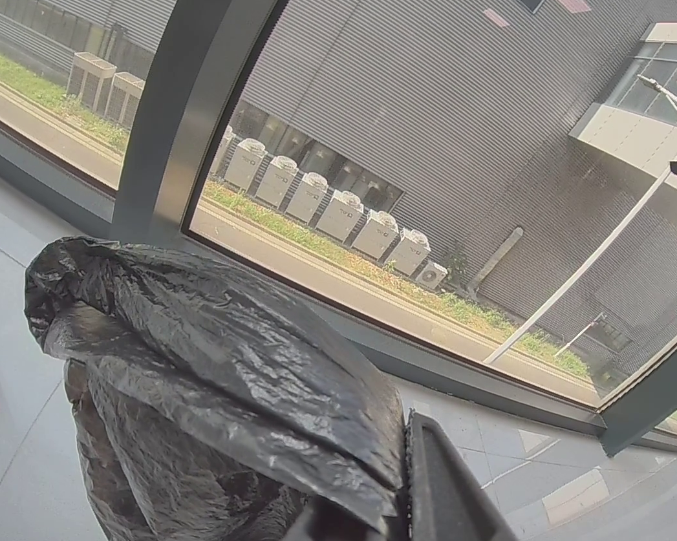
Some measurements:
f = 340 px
### how much further is pixel (x=332, y=176) than pixel (x=327, y=35) from the cam
Use m. No need to be exact. Digits only.
0.13

### Looking at this photo, is pixel (x=434, y=408) or pixel (x=485, y=97) farther from where the picture was taken?
pixel (x=434, y=408)

### How far into the scene is pixel (x=315, y=170), counting from the camera (m)? No need to be exact. Digits only.
0.58

### Estimate the camera's range to pixel (x=319, y=283). Use m. No need to be exact. Digits only.
0.71

